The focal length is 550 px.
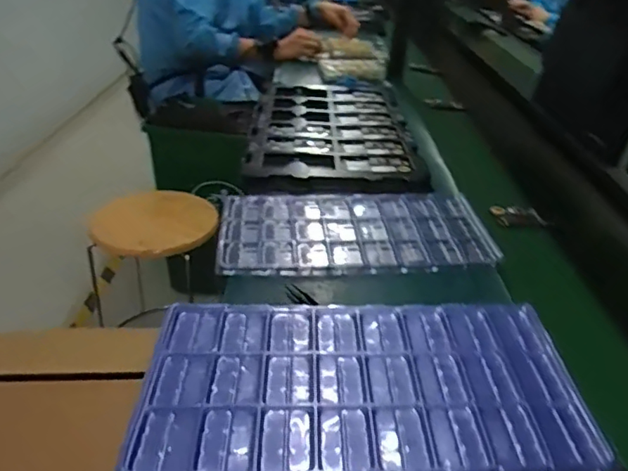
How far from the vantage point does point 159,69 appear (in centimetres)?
182.7

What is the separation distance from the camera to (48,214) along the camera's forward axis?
1.697 metres

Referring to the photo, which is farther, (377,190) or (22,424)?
(22,424)

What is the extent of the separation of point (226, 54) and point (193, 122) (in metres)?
0.324

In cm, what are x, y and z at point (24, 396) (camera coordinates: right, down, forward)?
(-52.5, 29.2, 103.4)

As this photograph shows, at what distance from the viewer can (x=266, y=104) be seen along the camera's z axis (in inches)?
50.89

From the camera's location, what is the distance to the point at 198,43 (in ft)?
5.460

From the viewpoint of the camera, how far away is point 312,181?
3.099 feet

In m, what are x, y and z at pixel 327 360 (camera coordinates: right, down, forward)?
(0.013, 0.120, 0.520)

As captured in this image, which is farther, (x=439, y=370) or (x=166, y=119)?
(x=166, y=119)

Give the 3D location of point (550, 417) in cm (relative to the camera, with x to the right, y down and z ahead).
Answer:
(20.7, 16.0, 46.3)

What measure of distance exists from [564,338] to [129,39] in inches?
72.53

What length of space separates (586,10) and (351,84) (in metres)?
0.621

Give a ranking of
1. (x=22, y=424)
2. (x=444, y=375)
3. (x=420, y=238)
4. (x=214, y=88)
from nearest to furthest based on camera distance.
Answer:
1. (x=444, y=375)
2. (x=420, y=238)
3. (x=22, y=424)
4. (x=214, y=88)

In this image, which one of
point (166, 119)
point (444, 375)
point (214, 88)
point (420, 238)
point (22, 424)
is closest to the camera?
point (444, 375)

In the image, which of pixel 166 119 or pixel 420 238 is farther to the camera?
pixel 166 119

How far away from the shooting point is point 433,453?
43.4 cm

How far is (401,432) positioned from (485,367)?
116mm

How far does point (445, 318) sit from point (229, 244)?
322 millimetres

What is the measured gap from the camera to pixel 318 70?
1.585 metres

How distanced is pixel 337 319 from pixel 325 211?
12.17 inches

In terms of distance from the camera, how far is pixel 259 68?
1804mm

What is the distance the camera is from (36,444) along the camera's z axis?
1097mm
